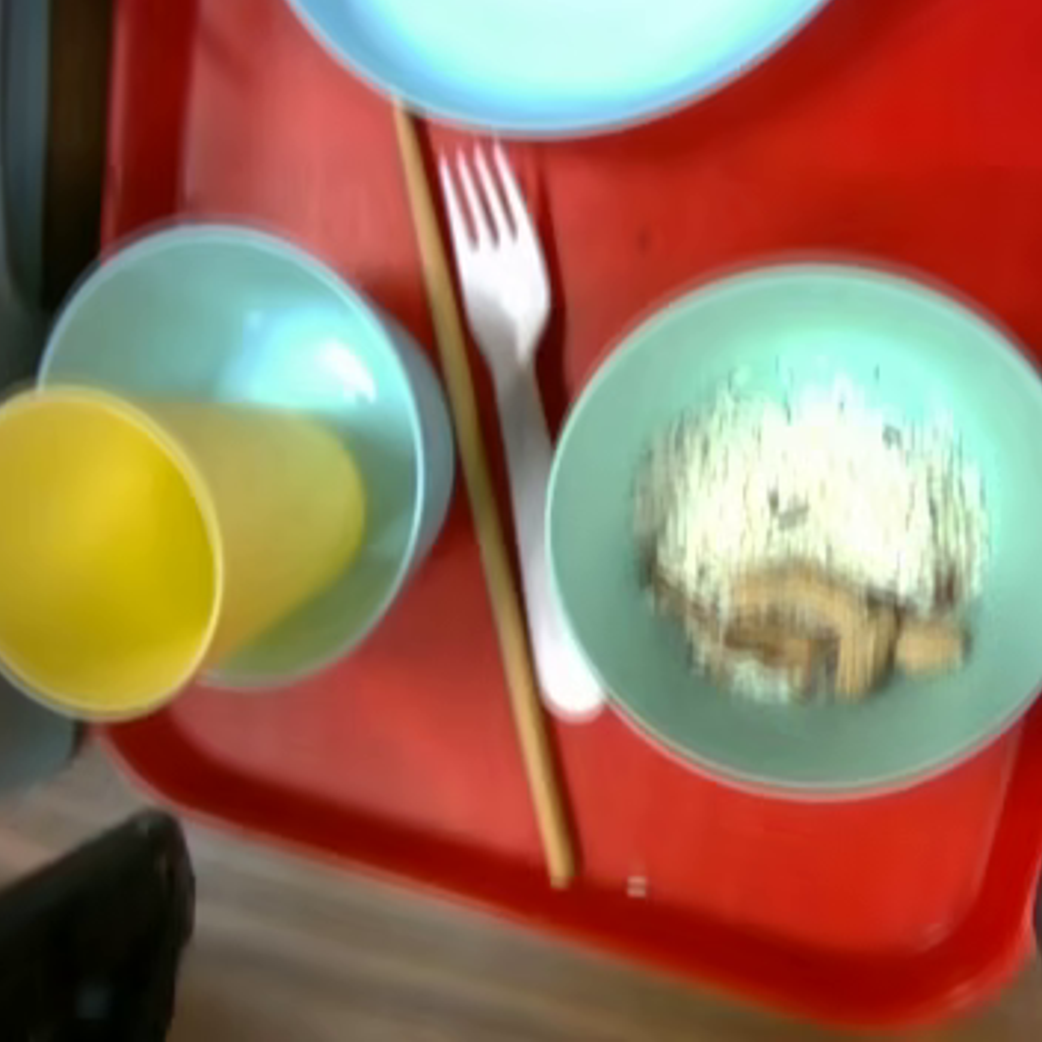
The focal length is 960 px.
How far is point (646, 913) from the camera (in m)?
0.28
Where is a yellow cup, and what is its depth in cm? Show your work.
Pixel: (152, 519)
Endpoints: (132, 714), (168, 402)
Apparent size = √((168 - 132)² + (714 - 402)²) = 314 px
True size ≈ 7.4 cm
Depth = focal length × true size / apparent size = 960 × 7.4 / 314 = 22.6 cm
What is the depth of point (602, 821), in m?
0.29
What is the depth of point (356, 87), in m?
0.27
